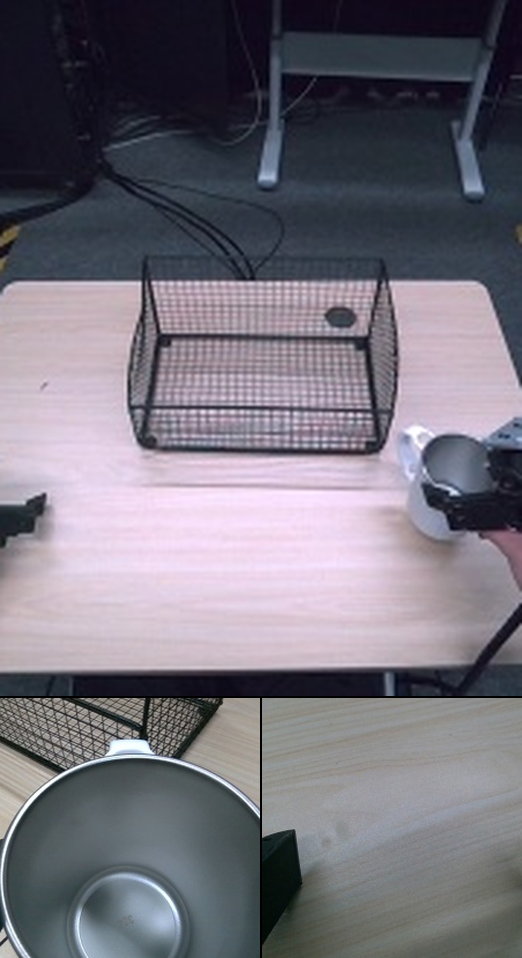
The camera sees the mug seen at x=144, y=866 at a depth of 4.3 inches.
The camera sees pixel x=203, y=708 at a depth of 13.1 inches.
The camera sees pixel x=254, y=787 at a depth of 10.9 inches.
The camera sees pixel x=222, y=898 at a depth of 3.5 inches.
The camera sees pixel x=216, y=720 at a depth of 13.4 inches.
